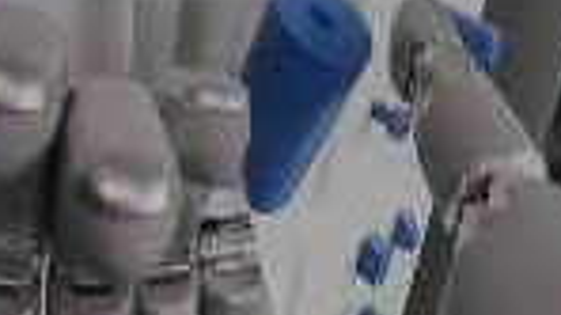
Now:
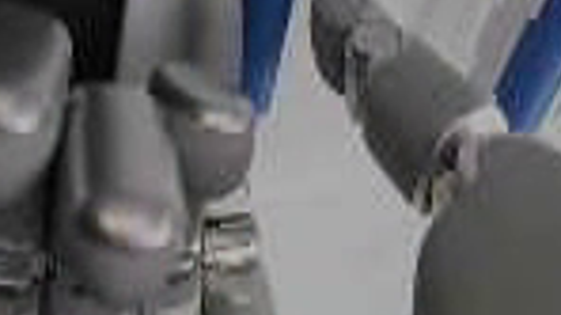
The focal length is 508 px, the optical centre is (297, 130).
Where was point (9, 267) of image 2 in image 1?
on the gripper
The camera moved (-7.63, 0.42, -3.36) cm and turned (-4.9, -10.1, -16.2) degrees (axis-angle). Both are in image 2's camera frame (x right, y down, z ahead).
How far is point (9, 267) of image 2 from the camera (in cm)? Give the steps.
Same point in image 1: it moves with the camera, so can't triangulate
Estimated depth ≈ 7.7 cm
